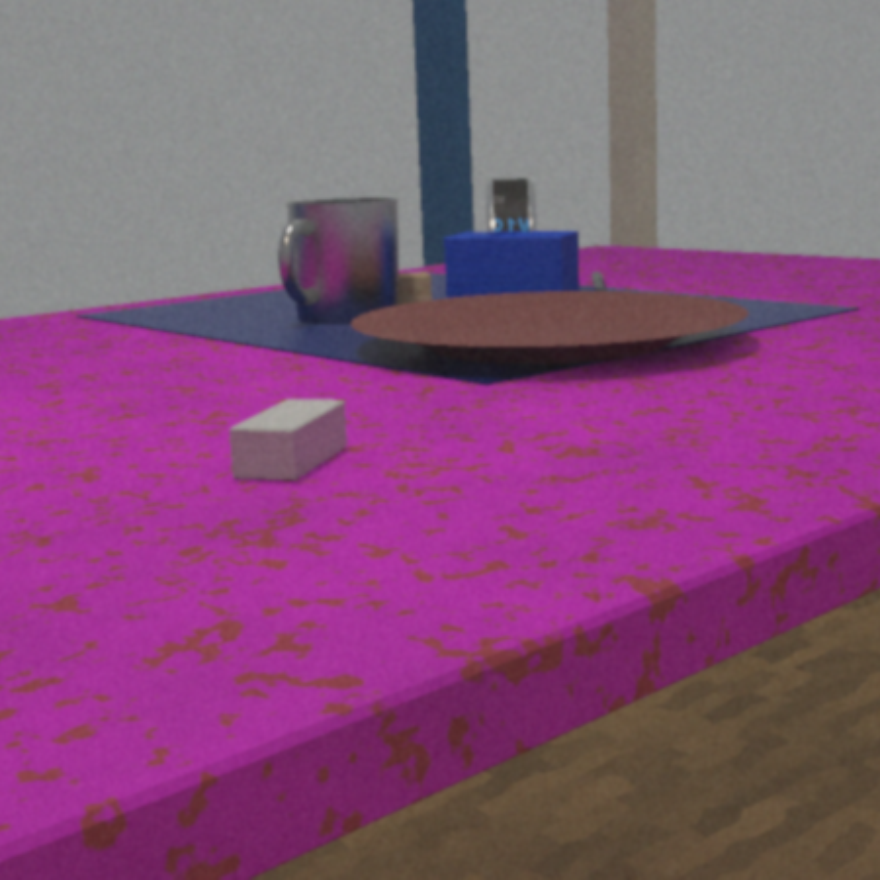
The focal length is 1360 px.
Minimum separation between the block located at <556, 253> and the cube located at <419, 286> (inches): 0.8 inches
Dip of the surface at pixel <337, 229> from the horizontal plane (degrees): 89°
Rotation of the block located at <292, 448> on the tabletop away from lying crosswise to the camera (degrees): 74°
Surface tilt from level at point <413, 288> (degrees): 90°
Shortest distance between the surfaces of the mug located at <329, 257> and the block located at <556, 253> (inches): 1.2 inches
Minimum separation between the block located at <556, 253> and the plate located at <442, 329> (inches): 0.3 inches
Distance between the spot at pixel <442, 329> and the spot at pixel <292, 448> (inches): 12.8 inches
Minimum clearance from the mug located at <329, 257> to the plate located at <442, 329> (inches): 1.8 inches
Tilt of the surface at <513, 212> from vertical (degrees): 30°
